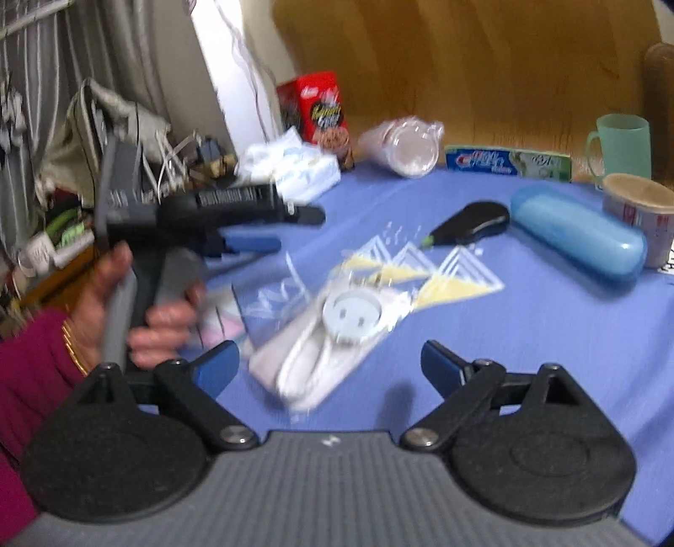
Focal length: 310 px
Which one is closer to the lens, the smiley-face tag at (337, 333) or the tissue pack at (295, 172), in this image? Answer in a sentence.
The smiley-face tag is the nearer one.
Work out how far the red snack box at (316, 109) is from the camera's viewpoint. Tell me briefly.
Roughly 48.7 cm.
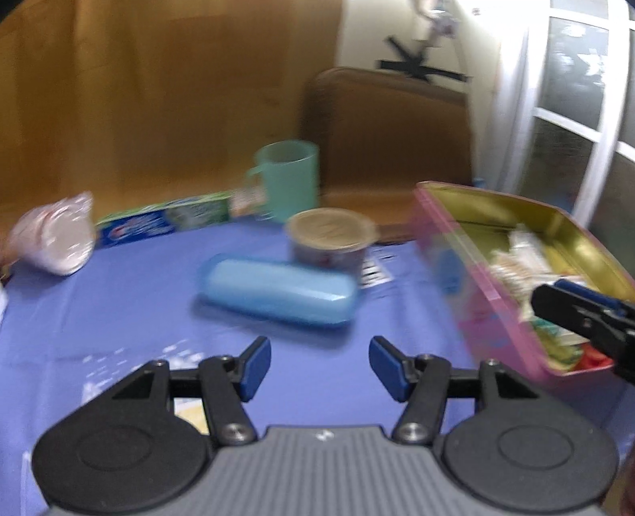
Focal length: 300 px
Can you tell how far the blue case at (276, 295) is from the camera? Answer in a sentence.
It's about 25.3 cm away.
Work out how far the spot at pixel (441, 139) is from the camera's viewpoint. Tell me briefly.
About 52.1 cm from the camera.
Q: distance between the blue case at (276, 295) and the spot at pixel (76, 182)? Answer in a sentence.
I get 40.7 cm.
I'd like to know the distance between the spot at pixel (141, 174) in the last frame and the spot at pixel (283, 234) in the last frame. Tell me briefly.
Around 25.7 cm, point to point.
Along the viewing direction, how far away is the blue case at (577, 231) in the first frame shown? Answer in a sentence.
The depth is 18.9 cm.
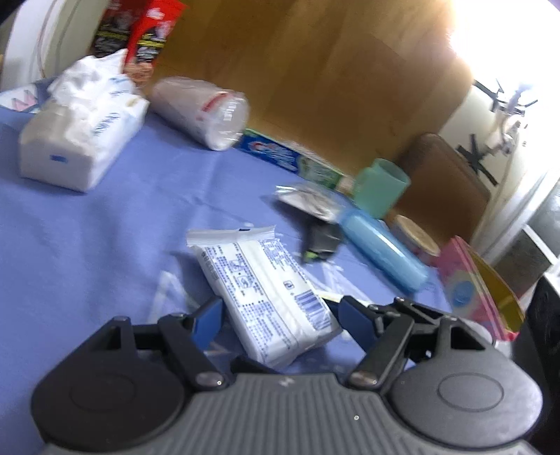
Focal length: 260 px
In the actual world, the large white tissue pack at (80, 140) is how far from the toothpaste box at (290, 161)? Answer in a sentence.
I get 34.5 cm.
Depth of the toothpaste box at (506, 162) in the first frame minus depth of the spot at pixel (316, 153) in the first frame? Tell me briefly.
Around -9.4 cm, I think.
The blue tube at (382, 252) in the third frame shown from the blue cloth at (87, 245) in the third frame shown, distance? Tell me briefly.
approx 31.5 cm
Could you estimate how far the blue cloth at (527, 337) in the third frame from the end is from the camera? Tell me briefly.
Somewhere near 16.0 cm.
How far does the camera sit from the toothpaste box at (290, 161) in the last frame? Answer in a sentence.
It's about 44.0 cm away.
